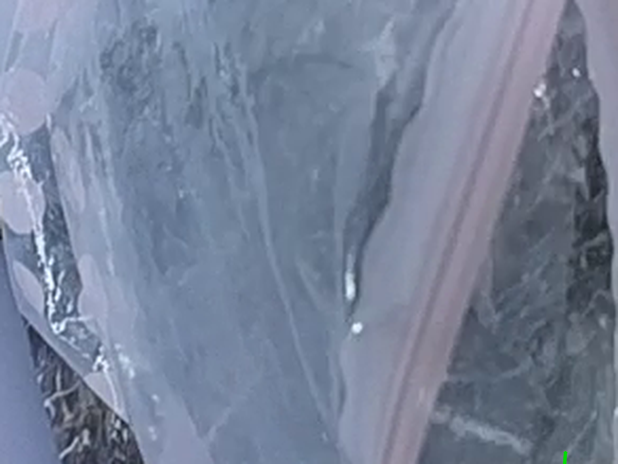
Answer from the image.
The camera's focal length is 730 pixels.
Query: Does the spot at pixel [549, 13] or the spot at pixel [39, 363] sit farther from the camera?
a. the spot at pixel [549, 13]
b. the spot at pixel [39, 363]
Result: b.
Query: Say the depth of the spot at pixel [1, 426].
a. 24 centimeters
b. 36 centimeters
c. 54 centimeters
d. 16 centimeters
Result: c.
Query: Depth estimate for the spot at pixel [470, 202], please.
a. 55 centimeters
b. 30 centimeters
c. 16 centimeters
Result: c.
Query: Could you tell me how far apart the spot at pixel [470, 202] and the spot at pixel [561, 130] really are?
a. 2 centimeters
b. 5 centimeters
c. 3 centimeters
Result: b.
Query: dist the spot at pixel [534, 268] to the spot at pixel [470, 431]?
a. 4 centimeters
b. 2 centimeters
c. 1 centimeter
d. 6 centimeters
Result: d.
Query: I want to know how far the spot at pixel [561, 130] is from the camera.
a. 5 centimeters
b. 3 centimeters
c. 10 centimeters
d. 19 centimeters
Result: d.
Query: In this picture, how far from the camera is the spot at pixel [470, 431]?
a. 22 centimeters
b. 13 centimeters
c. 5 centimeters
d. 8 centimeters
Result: a.
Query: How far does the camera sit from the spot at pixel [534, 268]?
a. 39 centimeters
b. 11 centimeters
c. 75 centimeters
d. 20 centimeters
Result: d.
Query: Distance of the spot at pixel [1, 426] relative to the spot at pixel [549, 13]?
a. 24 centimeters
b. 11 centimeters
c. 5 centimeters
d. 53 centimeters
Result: d.
